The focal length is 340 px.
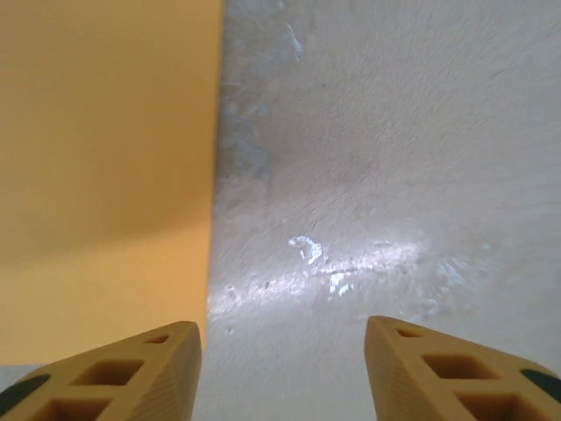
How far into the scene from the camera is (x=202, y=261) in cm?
13.6

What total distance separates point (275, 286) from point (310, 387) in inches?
2.26

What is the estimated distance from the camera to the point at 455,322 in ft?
0.538

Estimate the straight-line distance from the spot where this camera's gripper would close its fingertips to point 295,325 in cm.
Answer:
6.0

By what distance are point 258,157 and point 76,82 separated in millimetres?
66

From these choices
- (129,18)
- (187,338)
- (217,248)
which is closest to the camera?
(187,338)

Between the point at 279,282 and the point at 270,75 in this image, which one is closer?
the point at 270,75

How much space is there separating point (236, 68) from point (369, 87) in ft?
0.163

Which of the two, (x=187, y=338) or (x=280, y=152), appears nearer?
(x=187, y=338)

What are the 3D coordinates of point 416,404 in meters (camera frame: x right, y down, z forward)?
(0.026, 0.036, 0.062)

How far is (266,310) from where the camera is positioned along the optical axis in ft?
0.481

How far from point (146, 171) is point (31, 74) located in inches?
1.83

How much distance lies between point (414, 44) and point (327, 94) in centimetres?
3.7

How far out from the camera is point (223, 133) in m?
0.124

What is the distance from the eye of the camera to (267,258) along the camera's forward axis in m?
0.140

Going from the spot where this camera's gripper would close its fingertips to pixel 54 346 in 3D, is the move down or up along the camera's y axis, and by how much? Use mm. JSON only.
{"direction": "down", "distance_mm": 22}

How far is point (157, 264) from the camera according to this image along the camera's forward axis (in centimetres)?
13.4

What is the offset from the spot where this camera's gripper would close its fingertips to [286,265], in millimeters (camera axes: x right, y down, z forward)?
(3, -11, 48)

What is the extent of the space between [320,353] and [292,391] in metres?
0.024

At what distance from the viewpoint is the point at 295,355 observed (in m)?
0.155

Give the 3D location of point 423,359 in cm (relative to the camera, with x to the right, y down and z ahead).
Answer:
(3.0, 3.1, 6.9)

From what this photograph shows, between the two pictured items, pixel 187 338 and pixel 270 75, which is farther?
pixel 270 75

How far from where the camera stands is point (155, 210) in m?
0.128

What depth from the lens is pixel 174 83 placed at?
117mm

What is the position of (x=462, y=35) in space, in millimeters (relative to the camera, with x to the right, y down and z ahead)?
(70, -65, 127)

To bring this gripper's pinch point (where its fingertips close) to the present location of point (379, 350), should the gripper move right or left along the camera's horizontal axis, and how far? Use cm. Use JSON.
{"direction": "right", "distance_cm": 2.4}

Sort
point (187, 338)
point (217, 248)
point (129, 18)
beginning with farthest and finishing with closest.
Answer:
1. point (217, 248)
2. point (129, 18)
3. point (187, 338)
